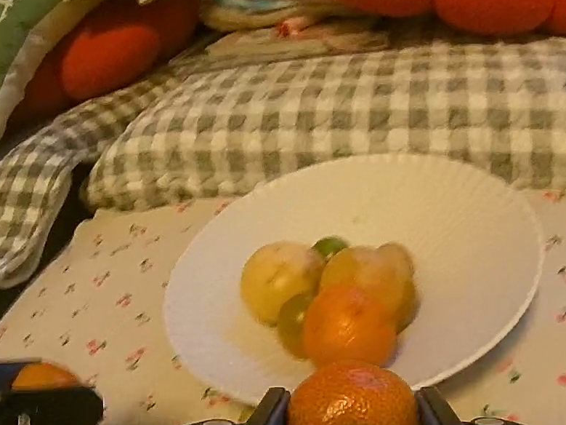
Distance from camera: which is greater, the grey checked quilt at (543,113) or the small yellow fruit at (281,271)?
(a) the small yellow fruit (b) the grey checked quilt
Answer: b
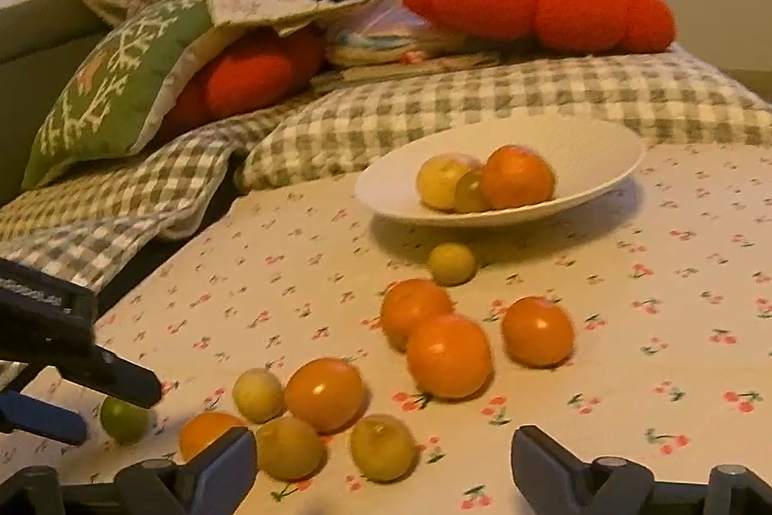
Distance from camera: which is greater, the green patterned pillow or the orange at (449,358)?
(a) the orange (b) the green patterned pillow
Answer: b
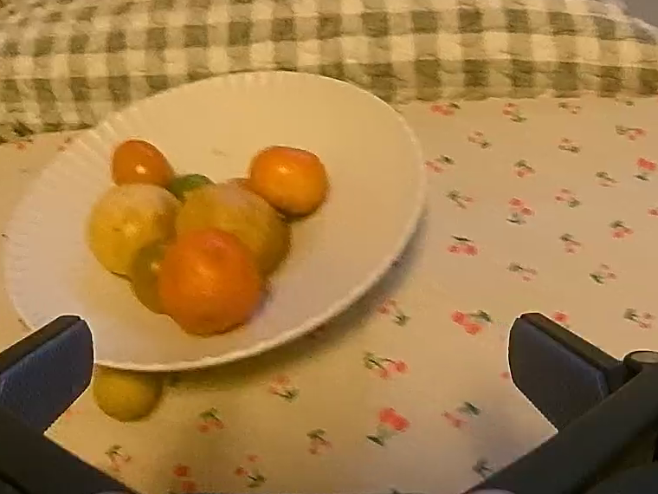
Distance from camera: which is greater, the grey checked quilt at (490,5) or the large orange mandarin at (211,283)?
(a) the large orange mandarin (b) the grey checked quilt
Answer: b
